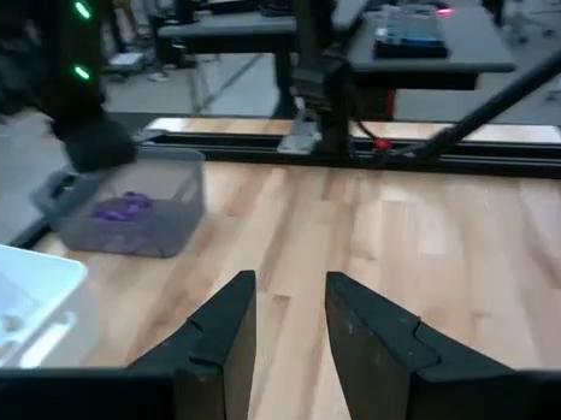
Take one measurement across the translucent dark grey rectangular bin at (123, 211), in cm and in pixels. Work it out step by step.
Physical size ≈ 21.2 cm
Opposite edges: (34, 203), (204, 203)
Apparent size = 204 − 34 = 170 px
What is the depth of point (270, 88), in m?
3.460
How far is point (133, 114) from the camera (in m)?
3.321
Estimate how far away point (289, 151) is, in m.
0.630
